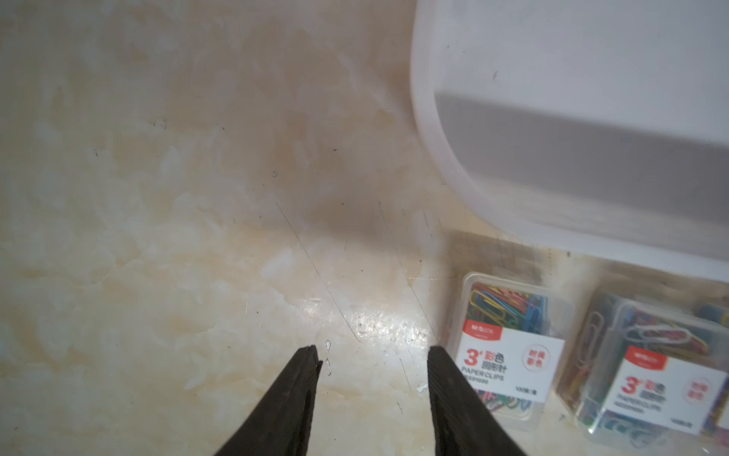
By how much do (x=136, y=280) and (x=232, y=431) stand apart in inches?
4.40

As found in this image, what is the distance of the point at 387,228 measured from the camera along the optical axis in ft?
0.46

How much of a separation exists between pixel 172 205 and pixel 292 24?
4.55 inches

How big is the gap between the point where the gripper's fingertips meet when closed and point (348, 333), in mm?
59

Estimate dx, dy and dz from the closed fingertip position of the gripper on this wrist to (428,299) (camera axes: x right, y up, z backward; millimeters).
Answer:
(35, 8, -50)

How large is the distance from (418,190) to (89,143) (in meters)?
0.19

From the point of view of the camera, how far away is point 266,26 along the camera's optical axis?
0.13 meters

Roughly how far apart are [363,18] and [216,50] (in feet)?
0.26

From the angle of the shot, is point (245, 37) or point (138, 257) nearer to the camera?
point (245, 37)

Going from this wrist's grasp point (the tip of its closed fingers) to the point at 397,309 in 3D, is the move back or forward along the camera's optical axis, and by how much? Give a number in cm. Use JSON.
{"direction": "forward", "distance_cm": 5.2}

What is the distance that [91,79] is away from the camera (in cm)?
14.1

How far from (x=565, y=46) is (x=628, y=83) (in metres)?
0.03

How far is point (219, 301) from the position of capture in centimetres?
15.6

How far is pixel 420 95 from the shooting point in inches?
2.67

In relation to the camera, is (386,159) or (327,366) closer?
(386,159)

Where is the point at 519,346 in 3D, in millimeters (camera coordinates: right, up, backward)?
(74, -58, -124)

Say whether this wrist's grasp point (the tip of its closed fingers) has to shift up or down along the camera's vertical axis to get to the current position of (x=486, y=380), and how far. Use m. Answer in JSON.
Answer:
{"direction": "down", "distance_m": 0.026}

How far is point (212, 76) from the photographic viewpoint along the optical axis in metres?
0.14

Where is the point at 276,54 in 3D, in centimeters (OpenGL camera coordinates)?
(-4.6, 8.0, -13.1)

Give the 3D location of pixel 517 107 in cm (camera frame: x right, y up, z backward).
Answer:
(7.3, 5.1, -12.3)

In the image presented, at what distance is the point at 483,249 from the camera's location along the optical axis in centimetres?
14.0

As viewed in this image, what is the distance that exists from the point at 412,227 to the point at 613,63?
116 millimetres

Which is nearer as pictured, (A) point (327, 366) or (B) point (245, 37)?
(B) point (245, 37)

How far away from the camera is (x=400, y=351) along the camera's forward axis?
0.497 feet

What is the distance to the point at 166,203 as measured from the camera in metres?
0.15
